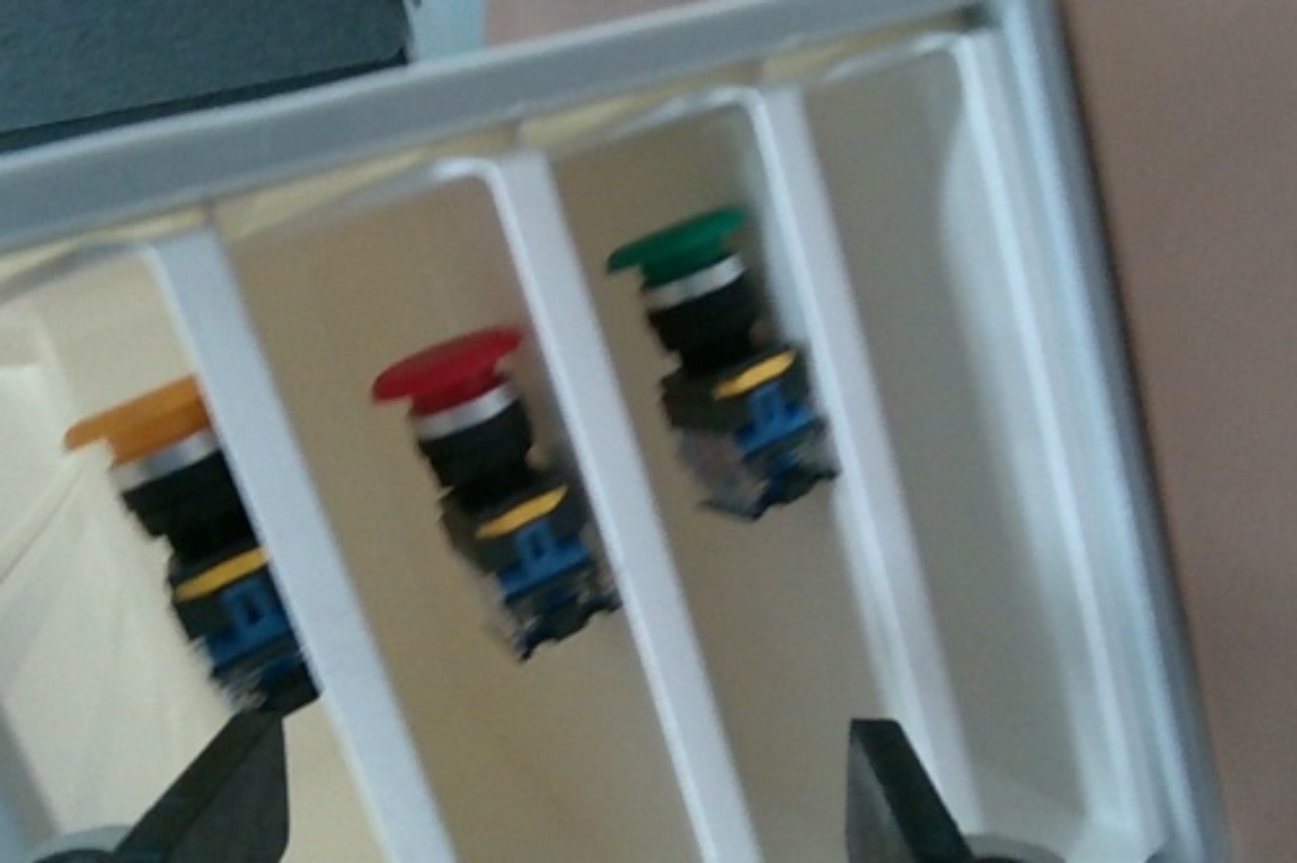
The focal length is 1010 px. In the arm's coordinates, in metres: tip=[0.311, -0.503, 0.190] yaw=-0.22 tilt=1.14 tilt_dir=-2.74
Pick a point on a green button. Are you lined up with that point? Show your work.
Green button: at (701, 321)
Where the gripper would land if lowered vertically: (1284, 401)
Offset right in the image ≈ -0.091 m
Offset up in the image ≈ 0.010 m
Image right, in the arm's axes = (cos(yaw), sin(yaw)) = (cos(-0.22), sin(-0.22)) = (0.976, -0.218)
Image up, in the arm's axes = (-sin(yaw), cos(yaw)) = (0.218, 0.976)
Move = offset right × image right + offset up × image up = -0.091 × (0.976, -0.218) + 0.010 × (0.218, 0.976) = (-0.087, 0.030) m
Goal = tip + move = (0.311, -0.503) + (-0.087, 0.030) = (0.224, -0.473) m
Distance to move = √((-0.087)² + 0.030²) = 0.092 m
Lined up (within 0.02 m)? 0.092 ≥ 0.02, so no
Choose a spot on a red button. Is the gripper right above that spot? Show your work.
Red button: at (471, 445)
Where the gripper would land if lowered vertically: (1284, 401)
Offset right in the image ≈ -0.093 m
Offset up in the image ≈ -0.004 m
Image right, in the arm's axes = (cos(yaw), sin(yaw)) = (cos(-0.22), sin(-0.22)) = (0.976, -0.218)
Image up, in the arm's axes = (-sin(yaw), cos(yaw)) = (0.218, 0.976)
Move = offset right × image right + offset up × image up = -0.093 × (0.976, -0.218) + (-0.004) × (0.218, 0.976) = (-0.092, 0.016) m
Goal = tip + move = (0.311, -0.503) + (-0.092, 0.016) = (0.219, -0.487) m
Distance to move = √((-0.092)² + 0.016²) = 0.093 m
Lined up (within 0.02 m)? 0.093 ≥ 0.02, so no
